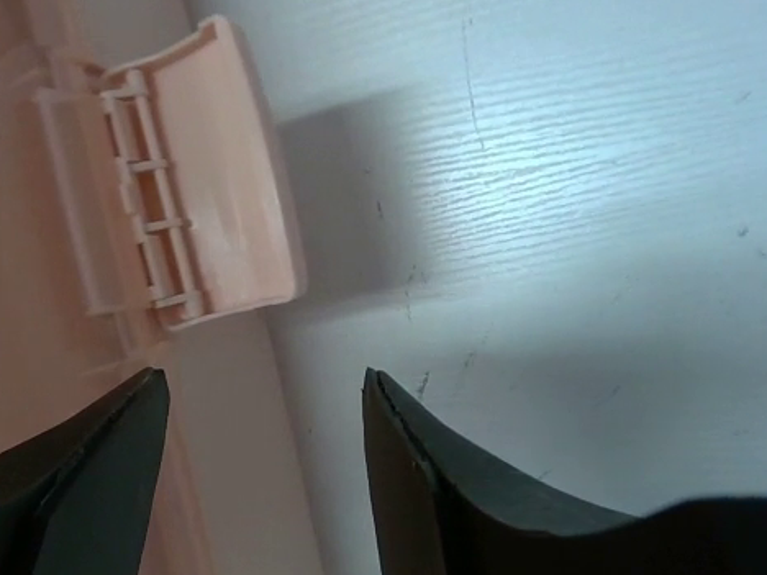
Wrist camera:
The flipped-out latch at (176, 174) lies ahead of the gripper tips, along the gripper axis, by 7.9cm.
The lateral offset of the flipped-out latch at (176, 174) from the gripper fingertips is 3.0cm left.
